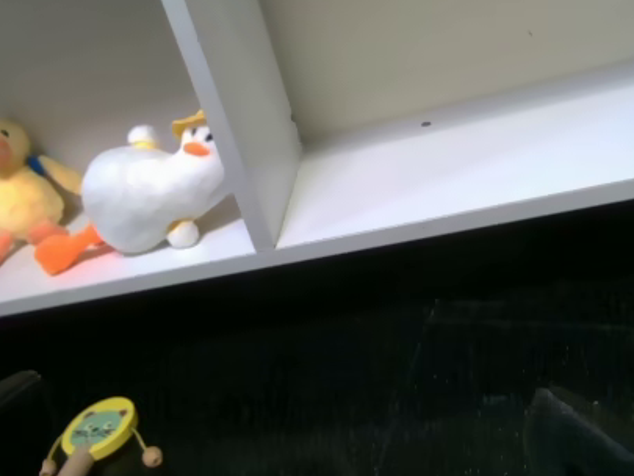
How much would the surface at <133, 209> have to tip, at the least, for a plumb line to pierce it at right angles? roughly 86 deg
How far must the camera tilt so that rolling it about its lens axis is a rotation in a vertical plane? roughly 28 deg
